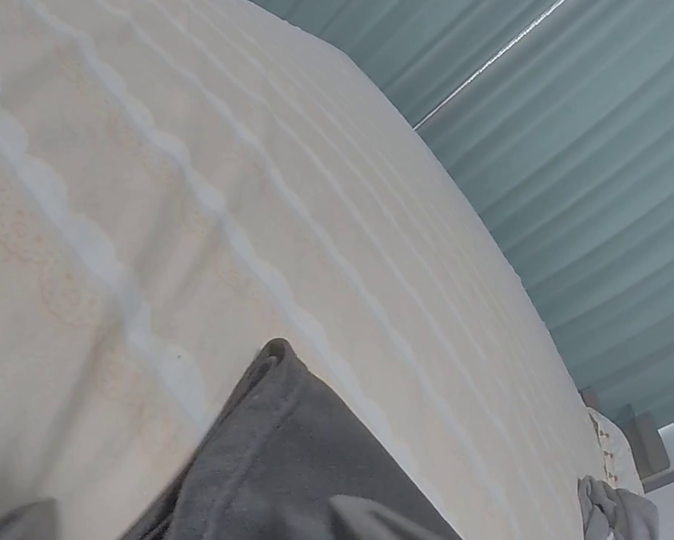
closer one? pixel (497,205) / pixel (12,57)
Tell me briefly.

Pixel (12,57), by the look of it.

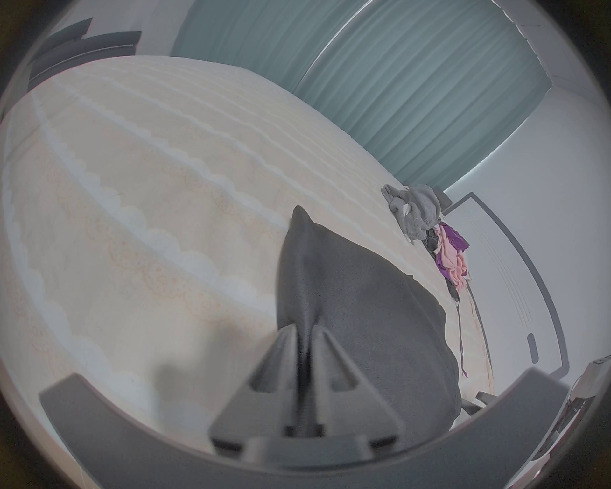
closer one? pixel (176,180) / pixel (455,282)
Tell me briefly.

Pixel (176,180), by the look of it.

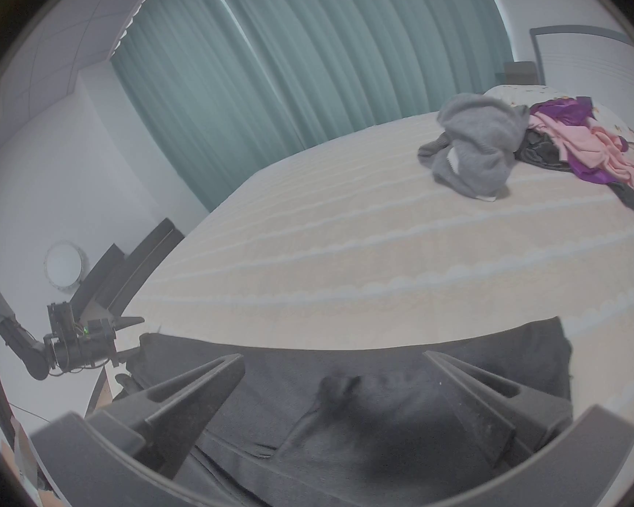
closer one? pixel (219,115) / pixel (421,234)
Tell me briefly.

Pixel (421,234), by the look of it.

